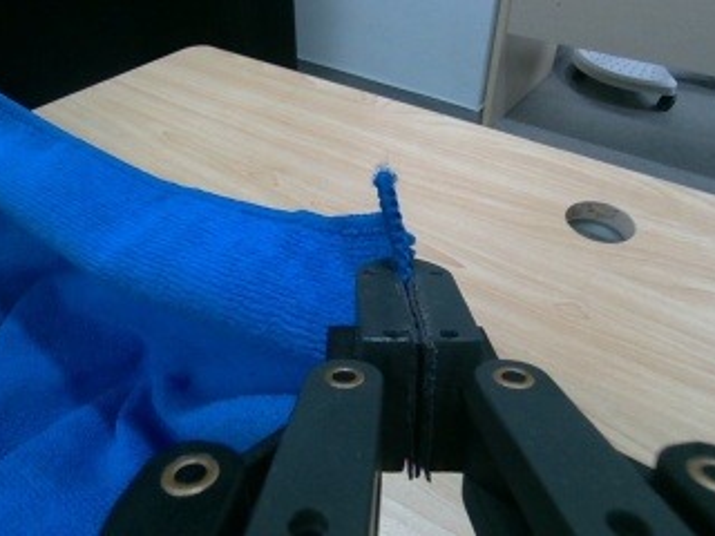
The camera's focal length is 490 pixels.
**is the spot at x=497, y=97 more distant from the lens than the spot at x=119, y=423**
yes

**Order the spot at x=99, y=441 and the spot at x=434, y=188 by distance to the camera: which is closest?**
spot at x=99, y=441

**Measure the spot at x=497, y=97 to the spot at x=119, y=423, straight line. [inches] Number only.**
61.6

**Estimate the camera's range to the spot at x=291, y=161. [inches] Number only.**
17.1

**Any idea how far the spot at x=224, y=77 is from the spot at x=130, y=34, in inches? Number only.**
32.0

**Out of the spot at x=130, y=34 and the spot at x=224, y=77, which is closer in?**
spot at x=224, y=77

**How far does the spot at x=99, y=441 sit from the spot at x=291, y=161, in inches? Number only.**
10.9

